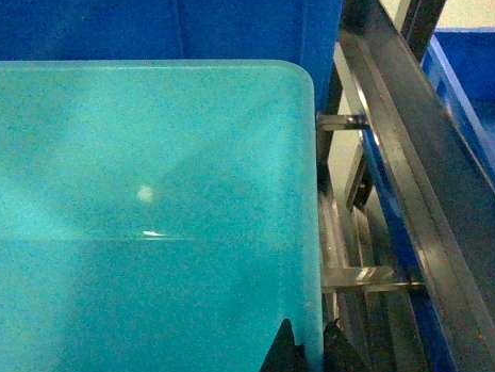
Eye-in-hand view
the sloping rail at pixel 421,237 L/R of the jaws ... right
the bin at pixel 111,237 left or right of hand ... left
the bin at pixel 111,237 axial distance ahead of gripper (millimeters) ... 118
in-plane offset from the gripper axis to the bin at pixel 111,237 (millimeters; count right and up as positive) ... -96, -46
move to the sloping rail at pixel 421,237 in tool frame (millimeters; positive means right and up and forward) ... 107, -105, 219
